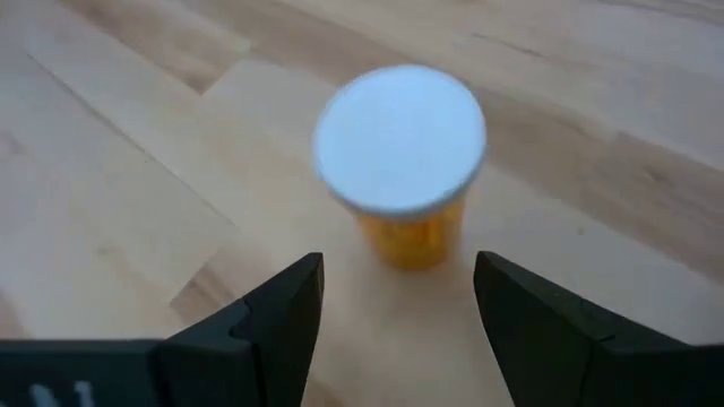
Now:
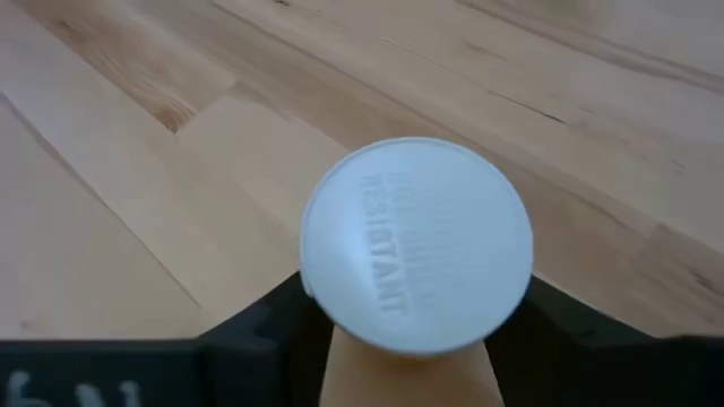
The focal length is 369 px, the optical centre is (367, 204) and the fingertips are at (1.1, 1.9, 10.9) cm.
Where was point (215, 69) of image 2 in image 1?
[233, 39]
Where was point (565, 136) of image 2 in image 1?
[542, 67]
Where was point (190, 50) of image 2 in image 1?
[208, 24]
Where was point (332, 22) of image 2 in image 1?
out of view
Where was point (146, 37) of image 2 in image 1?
[171, 18]
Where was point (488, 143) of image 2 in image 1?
[471, 77]
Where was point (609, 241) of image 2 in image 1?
[574, 148]
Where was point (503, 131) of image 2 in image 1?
[486, 67]
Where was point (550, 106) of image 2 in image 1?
[529, 43]
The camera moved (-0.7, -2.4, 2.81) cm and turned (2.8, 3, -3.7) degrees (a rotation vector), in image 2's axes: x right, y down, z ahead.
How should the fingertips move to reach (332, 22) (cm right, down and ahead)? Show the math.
Match in image 1: out of view, so can't triangulate
Estimated depth ≈ 20.7 cm
Right of the camera = (x - centre x) · depth / focal length = (332 - 367) · 20.7 / 369 = -2.0 cm
Down from the camera = (y - centre y) · depth / focal length = (22 - 204) · 20.7 / 369 = -10.2 cm
Offset = (right, down, depth) - fingertips = (-2.0, -10.2, 20.7) - (1.1, 1.9, 10.9) = (-3.1, -12.1, 9.8) cm
Between the fingers? no
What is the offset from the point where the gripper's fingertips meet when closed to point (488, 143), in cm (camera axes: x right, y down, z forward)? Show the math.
Match in image 1: (471, 77)
Lens distortion: small
Without the rotation = (471, 77) rotated by (-2.8, -3, 3.7) degrees = (456, 105)
Parallax in y = 105 - 143 = -38 px
Pixels from centre = 105 - 204 = -99 px
Depth = (focal length · move down - pixels from centre · move ahead) / parallax = (369 · (-2.4) - (-99) · 2.81) / (-38) = (-885.6 - (-278.19)) / (-38) = -607.41 / (-38) = 16.0 cm
Right of the camera = (x - centre x) · depth / focal length = (488 - 367) · 16.0 / 369 = 5.2 cm
Down from the camera = (y - centre y) · depth / focal length = (143 - 204) · 16.0 / 369 = -2.6 cm
Offset = (right, down, depth) - fingertips = (5.2, -2.6, 16.0) - (1.1, 1.9, 10.9) = (4.1, -4.5, 5.1) cm
Between the fingers? no
